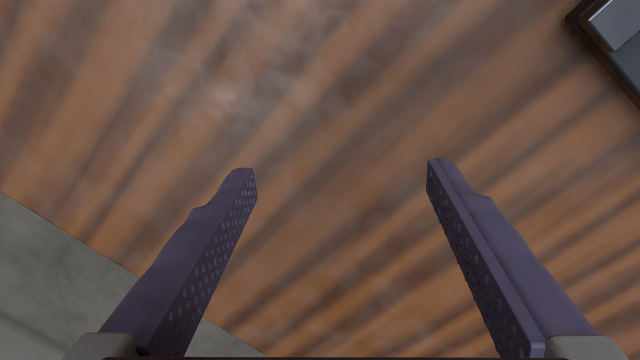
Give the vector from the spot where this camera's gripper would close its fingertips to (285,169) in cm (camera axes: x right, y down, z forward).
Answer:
(-4.0, -0.9, 14.3)

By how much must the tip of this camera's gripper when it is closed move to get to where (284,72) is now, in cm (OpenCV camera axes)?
(-3.7, -8.3, 10.7)

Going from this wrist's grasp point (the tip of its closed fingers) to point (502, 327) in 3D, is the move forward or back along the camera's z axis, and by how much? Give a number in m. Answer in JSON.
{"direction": "back", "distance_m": 0.085}

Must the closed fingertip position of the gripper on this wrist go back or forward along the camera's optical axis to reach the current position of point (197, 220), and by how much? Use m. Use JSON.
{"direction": "back", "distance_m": 0.043}

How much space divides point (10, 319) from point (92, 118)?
2032 millimetres

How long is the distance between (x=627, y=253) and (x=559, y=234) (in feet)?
0.221

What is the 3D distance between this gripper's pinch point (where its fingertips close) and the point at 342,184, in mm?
146

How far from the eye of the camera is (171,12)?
26.2 centimetres

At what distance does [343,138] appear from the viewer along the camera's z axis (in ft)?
0.966

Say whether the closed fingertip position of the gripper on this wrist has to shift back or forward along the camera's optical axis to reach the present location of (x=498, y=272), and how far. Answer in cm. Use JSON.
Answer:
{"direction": "back", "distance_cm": 7.8}

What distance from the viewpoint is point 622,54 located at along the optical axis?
231 mm

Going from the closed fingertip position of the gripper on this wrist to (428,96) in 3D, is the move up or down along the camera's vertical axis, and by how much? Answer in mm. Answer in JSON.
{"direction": "up", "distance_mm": 65}

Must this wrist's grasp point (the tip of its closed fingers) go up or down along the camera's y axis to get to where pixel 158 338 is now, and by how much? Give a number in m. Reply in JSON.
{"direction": "down", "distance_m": 0.037}

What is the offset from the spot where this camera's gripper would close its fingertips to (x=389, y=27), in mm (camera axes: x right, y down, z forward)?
(41, -110, 88)

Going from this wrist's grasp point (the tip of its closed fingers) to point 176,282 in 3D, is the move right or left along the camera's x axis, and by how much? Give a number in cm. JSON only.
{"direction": "left", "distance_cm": 4.9}

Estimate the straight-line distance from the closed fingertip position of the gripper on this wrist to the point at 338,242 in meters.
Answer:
0.183

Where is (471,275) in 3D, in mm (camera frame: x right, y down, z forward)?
(46, 29, 106)

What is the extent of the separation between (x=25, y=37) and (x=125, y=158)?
0.380 feet

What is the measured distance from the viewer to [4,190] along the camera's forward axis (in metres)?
0.341

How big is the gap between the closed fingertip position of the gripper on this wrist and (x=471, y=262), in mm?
76
